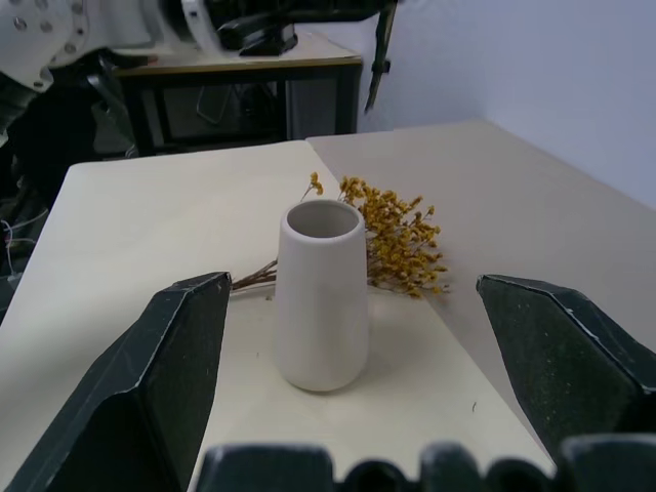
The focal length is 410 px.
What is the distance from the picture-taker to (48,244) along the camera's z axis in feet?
1.528

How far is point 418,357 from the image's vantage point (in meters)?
0.346

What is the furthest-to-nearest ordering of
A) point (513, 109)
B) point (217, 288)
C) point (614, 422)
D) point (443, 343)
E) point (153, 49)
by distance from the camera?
point (513, 109), point (443, 343), point (153, 49), point (217, 288), point (614, 422)

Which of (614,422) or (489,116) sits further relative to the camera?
(489,116)

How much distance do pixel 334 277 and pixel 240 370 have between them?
0.130m

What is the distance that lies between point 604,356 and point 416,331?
0.315m

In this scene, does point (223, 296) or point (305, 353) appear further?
point (305, 353)

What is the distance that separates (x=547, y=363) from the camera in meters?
0.076

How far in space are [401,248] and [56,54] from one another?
329 millimetres

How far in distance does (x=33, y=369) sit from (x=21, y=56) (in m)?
0.239

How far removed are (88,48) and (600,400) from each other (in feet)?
0.927

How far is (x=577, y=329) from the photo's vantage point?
0.068m

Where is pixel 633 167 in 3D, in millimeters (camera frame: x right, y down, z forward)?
(437, -112, 570)

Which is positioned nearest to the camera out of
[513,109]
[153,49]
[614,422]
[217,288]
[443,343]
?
[614,422]

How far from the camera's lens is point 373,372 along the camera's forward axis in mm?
331

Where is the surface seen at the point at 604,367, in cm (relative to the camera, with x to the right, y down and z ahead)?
(4.3, 1.9, 6.2)

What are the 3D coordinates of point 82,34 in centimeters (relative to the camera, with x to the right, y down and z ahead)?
(-13.8, -12.1, 22.8)

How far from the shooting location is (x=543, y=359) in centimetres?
7.7

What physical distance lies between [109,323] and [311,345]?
20.3cm

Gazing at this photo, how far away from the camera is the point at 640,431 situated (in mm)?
60

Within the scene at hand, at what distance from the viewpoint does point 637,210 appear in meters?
0.565

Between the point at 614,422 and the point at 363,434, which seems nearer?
the point at 614,422

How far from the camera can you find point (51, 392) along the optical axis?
0.308 meters
